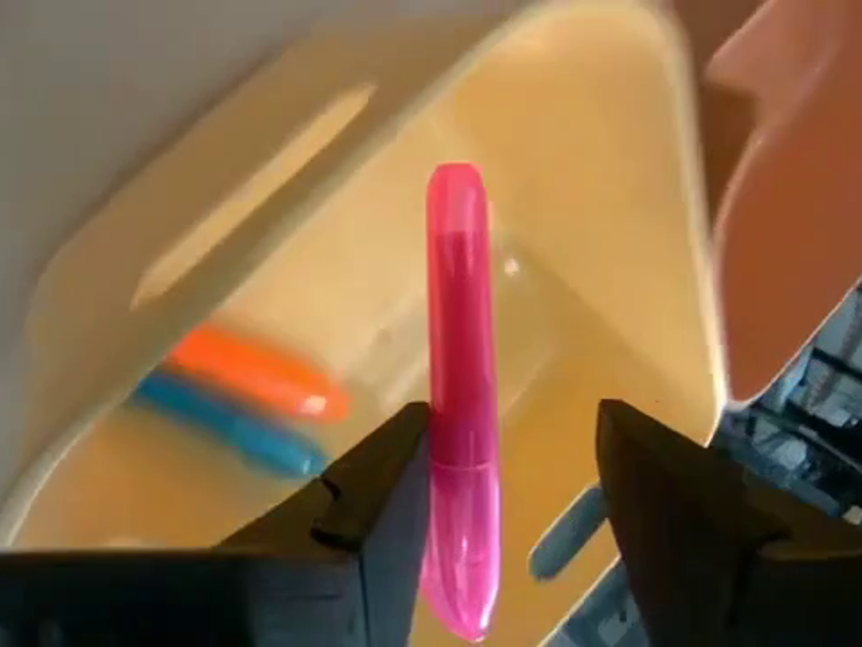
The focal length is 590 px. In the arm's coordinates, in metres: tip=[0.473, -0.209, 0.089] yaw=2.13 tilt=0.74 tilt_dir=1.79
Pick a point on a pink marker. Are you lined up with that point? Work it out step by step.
Pink marker: at (457, 396)
Where the gripper would land if it went straight down: (298, 258)
Offset right in the image ~ -0.012 m (as if seen from straight overhead; perspective puts the point's pixel right of the landing spot)
Offset up in the image ~ 0.010 m (as if seen from straight overhead; perspective puts the point's pixel below the landing spot)
Image right, in the arm's axes = (cos(yaw), sin(yaw)) = (cos(2.13), sin(2.13)) = (-0.531, 0.848)
Image up, in the arm's axes = (-sin(yaw), cos(yaw)) = (-0.848, -0.531)
Move = offset right * image right + offset up * image up = -0.012 * (-0.531, 0.848) + 0.010 * (-0.848, -0.531) = (-0.002, -0.015) m
Goal = tip + move = (0.473, -0.209) + (-0.002, -0.015) = (0.471, -0.224) m
Distance to move = sqrt((-0.002)**2 + (-0.015)**2) = 0.015 m
Lined up (within 0.02 m)? 0.015 < 0.02, so yes
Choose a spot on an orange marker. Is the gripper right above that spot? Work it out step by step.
Orange marker: at (248, 374)
Where the gripper would land if it went straight down: (298, 258)
Offset right in the image ~ -0.023 m
Offset up in the image ~ -0.027 m
Image right, in the arm's axes = (cos(yaw), sin(yaw)) = (cos(2.13), sin(2.13)) = (-0.531, 0.848)
Image up, in the arm's axes = (-sin(yaw), cos(yaw)) = (-0.848, -0.531)
Move = offset right * image right + offset up * image up = -0.023 * (-0.531, 0.848) + (-0.027) * (-0.848, -0.531) = (0.035, -0.005) m
Goal = tip + move = (0.473, -0.209) + (0.035, -0.005) = (0.508, -0.214) m
Distance to move = sqrt(0.035**2 + (-0.005)**2) = 0.035 m
Lined up (within 0.02 m)? 0.035 >= 0.02, so no
